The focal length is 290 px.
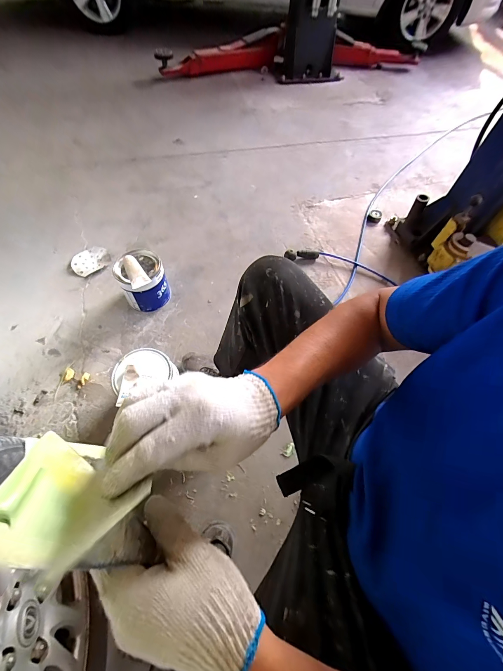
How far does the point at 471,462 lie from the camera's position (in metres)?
0.224

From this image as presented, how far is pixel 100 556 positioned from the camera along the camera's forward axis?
0.667 ft

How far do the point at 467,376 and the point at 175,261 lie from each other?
1.045 meters

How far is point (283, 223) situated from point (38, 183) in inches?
49.87

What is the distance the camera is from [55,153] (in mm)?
1539

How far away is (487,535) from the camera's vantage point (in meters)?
0.201

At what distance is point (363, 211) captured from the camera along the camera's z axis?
137.4 centimetres

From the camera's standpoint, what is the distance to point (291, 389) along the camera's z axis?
0.912 feet

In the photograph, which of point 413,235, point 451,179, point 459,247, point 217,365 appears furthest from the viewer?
point 451,179

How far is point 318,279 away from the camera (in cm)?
111.9

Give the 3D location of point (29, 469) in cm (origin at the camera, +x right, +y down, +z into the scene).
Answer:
(-16.2, 9.8, 21.1)

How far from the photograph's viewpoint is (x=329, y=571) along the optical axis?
355 millimetres

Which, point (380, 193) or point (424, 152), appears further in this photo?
point (424, 152)

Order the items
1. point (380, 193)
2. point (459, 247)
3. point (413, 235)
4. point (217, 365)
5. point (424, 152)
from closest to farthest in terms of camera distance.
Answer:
point (217, 365)
point (459, 247)
point (413, 235)
point (380, 193)
point (424, 152)

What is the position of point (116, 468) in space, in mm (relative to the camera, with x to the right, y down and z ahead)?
(-90, 89, 193)

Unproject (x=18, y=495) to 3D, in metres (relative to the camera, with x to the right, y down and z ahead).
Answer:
(-0.155, 0.107, 0.193)

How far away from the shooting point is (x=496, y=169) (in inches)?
40.59

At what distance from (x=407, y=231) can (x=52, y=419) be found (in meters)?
1.427

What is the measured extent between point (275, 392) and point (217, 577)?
144 millimetres

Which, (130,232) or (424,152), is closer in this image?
(130,232)

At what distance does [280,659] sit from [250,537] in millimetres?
564

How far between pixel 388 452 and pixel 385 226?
1250mm

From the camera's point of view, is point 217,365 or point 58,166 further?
point 58,166
